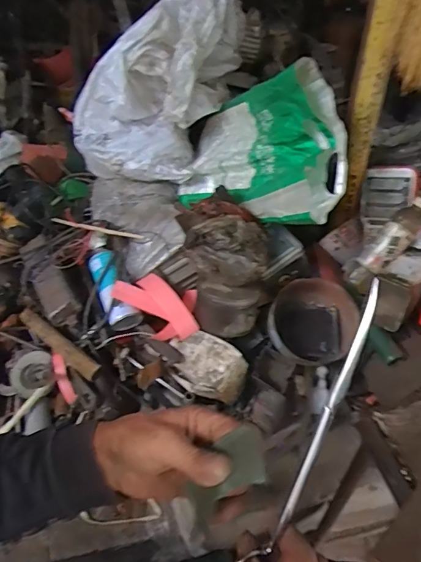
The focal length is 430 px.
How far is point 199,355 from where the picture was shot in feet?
2.873

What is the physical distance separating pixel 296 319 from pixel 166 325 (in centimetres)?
29.5

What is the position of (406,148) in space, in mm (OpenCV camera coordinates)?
(449, -304, 994)

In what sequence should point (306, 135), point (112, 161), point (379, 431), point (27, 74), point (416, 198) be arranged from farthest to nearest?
1. point (27, 74)
2. point (112, 161)
3. point (416, 198)
4. point (306, 135)
5. point (379, 431)

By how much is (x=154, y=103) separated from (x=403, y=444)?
34.73 inches

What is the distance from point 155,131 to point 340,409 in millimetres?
763

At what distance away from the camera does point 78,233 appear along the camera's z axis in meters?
1.040

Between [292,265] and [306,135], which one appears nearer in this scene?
[306,135]

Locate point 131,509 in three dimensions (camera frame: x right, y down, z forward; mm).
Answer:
(-151, 435, 824)

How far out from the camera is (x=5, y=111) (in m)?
1.893

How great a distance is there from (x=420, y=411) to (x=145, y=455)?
326 millimetres

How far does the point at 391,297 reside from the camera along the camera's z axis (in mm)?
825

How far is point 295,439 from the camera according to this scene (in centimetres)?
90.2

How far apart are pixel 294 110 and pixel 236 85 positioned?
0.679 meters

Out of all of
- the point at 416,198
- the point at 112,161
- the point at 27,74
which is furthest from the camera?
the point at 27,74

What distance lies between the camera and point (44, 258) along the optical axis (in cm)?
99.3

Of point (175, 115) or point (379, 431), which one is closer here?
point (379, 431)

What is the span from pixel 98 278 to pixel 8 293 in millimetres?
372

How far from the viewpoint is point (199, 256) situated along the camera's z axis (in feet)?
2.787

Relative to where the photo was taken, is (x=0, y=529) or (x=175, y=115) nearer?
(x=0, y=529)

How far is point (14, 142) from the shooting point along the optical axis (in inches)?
59.82

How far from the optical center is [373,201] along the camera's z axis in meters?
0.987

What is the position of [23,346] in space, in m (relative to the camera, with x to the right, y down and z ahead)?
(-0.449, 0.156, 1.039)
